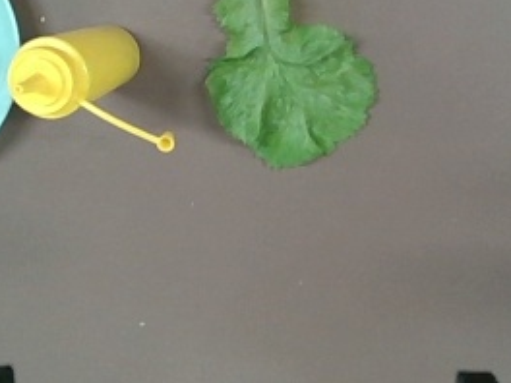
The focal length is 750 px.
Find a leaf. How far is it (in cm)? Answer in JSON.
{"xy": [293, 91], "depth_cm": 56.3}
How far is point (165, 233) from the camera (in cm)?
59.7
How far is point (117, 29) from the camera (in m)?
0.549
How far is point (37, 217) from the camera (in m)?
0.597
